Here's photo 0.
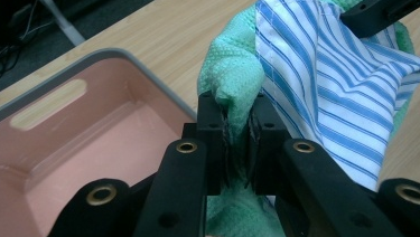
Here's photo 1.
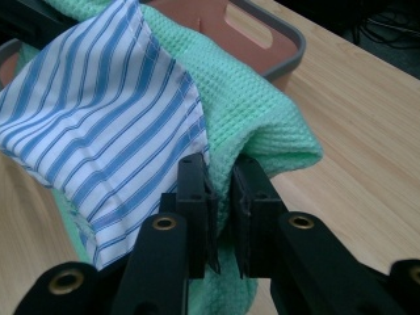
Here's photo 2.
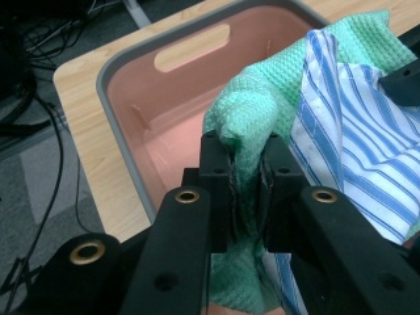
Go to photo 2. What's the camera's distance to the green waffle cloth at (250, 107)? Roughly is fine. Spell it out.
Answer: Ninety-six millimetres.
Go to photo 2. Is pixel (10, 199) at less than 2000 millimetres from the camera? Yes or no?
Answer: Yes.
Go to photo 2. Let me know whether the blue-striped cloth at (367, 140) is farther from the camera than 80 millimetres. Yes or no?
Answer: Yes.
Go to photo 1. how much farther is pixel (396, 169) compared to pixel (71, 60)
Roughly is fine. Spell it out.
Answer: Two hundred six millimetres.
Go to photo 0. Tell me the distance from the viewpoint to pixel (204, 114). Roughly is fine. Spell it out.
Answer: Eighty-nine millimetres.
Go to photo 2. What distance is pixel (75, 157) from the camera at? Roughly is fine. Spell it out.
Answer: One thousand one hundred sixty millimetres.
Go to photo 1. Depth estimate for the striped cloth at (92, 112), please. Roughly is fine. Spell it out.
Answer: One hundred eleven millimetres.
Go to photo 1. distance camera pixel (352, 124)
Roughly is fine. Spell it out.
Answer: Three hundred forty-three millimetres.
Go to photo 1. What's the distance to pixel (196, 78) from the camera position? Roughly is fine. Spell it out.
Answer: One hundred three millimetres.
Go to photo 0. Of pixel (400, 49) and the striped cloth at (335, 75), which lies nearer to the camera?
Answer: The striped cloth at (335, 75).
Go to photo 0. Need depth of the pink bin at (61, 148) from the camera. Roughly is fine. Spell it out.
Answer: Three hundred three millimetres.
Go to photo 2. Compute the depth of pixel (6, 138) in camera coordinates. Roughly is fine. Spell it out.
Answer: One thousand two hundred seventy millimetres.
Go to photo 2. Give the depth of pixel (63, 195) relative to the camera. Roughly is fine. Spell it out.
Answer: One thousand eighty millimetres.
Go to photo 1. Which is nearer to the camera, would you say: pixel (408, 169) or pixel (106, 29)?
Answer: Pixel (106, 29).
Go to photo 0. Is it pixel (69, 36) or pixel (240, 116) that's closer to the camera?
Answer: Pixel (240, 116).
